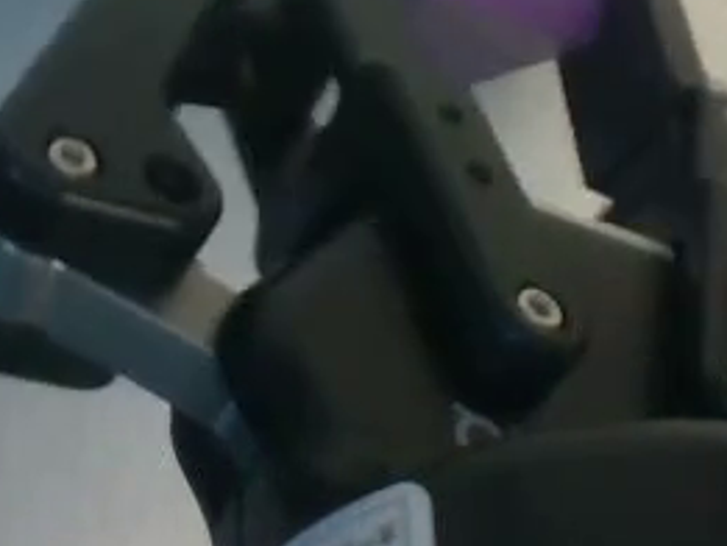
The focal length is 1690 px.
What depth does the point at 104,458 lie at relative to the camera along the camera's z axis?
342 mm

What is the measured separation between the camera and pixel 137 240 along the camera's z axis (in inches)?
5.77

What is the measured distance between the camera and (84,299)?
0.479 ft

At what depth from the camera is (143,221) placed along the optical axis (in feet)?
0.48

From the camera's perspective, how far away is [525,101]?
29.2 cm

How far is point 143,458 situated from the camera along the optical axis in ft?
1.13

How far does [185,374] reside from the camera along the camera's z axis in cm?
14.6

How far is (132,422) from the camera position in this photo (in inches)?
13.19

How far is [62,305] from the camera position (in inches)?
5.75
